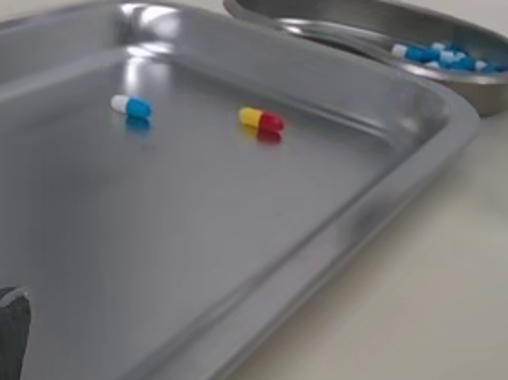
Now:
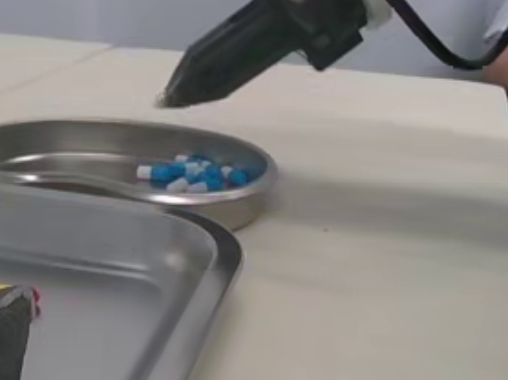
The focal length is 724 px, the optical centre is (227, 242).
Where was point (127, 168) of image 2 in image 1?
[383, 44]
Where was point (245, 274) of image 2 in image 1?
[475, 154]
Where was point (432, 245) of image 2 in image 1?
out of view
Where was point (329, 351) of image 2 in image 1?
out of view
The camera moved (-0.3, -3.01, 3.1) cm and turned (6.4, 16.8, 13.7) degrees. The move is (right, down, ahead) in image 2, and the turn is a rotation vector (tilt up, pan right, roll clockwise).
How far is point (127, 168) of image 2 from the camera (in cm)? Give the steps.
In image 1: (383, 44)
Lens distortion: small
With the camera's turn undone = (383, 44) rotated by (-6.4, -16.8, -13.7) degrees = (129, 125)
Shift in y = 125 - 168 = -43 px
Pixels from centre = 125 - 242 = -117 px
Depth = (focal length * move down - pixels from centre * move ahead) / shift = (724 * (-3.01) - (-117) * 3.1) / (-43) = (-2179.24 - (-362.7)) / (-43) = -1816.54 / (-43) = 42.2 cm
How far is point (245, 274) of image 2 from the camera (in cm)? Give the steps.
In image 1: (475, 154)
Lens distortion: small
With the camera's turn undone = (475, 154) rotated by (-6.4, -16.8, -13.7) degrees = (238, 209)
Shift in y = 209 - 274 = -65 px
Pixels from centre = 209 - 242 = -33 px
Depth = (focal length * move down - pixels from centre * move ahead) / shift = (724 * (-3.01) - (-33) * 3.1) / (-65) = (-2179.24 - (-102.3)) / (-65) = -2076.94 / (-65) = 32.0 cm
